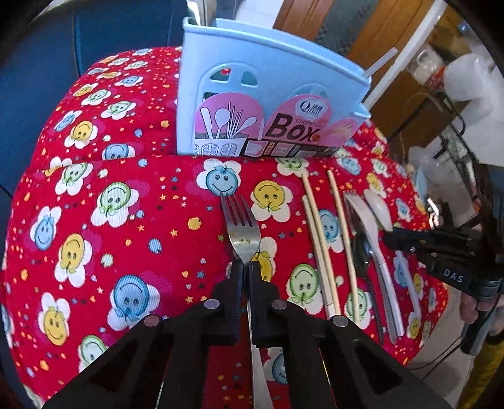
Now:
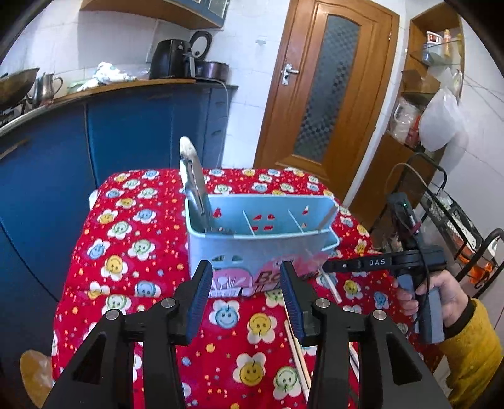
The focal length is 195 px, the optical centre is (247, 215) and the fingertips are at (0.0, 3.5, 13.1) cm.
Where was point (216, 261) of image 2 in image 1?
[218, 80]
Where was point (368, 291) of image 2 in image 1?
[390, 193]
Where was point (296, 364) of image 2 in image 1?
[318, 260]
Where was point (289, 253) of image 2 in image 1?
[319, 93]
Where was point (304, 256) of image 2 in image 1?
[334, 110]
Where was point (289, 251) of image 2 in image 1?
[320, 90]
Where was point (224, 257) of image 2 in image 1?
[230, 72]
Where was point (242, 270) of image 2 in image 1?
[254, 102]
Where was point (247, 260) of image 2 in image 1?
[263, 86]
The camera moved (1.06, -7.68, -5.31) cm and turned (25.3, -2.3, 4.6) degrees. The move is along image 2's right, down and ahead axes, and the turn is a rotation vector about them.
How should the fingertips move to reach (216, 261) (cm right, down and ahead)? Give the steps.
In image 1: (218, 80)
Lens distortion: too large to triangulate
Depth ≈ 18.0 cm
Right of the camera ≈ -2.9 cm
Down from the camera ≈ 4.4 cm
From the fingertips = (right, down, depth) - fingertips = (-2.9, 4.4, 18.0) - (0.0, 3.5, 13.1) = (-2.9, 0.9, 4.9) cm
Is that point where the fingertips would close? no
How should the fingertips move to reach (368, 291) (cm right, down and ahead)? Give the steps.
In image 1: (390, 193)
Lens distortion: noticeable, but triangulation still works here
With the camera's turn undone = (390, 193) rotated by (-25.3, 2.3, -4.6) degrees = (409, 269)
Shift in x = 409 - 368 = 41 px
Pixels from centre = 409 - 247 = 162 px
Depth = (focal length · move right - pixels from centre · move ahead) / shift = (195 · 1.06 - 162 · (-5.31)) / 41 = (206.7 - (-860.22)) / 41 = 1066.92 / 41 = 26.0 cm
Right of the camera ≈ 19.9 cm
Down from the camera ≈ 12.6 cm
From the fingertips = (right, down, depth) - fingertips = (19.9, 12.6, 26.0) - (0.0, 3.5, 13.1) = (19.9, 9.1, 12.9) cm
Is that point where the fingertips would close? no
